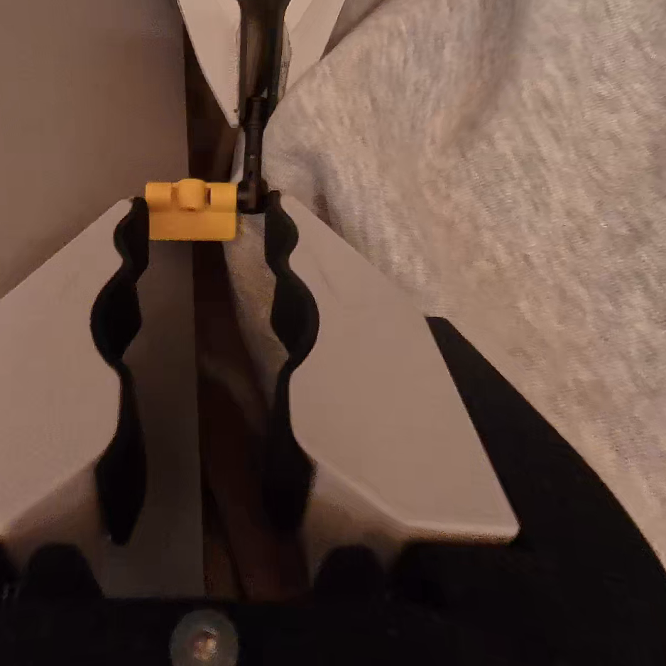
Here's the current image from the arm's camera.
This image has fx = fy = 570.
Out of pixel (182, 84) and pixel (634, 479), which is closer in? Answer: That would be pixel (634, 479).
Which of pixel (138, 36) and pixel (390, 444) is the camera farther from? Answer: Pixel (138, 36) is further away.
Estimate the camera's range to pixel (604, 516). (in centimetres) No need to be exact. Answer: Depth: 8 cm.
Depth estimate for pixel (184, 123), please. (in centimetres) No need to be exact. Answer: Its depth is about 18 cm.
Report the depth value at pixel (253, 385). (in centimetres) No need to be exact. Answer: I'd estimate 17 cm.
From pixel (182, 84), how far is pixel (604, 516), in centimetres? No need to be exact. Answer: It comes to 18 cm.
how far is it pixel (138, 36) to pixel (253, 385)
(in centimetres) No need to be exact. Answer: Close to 13 cm.
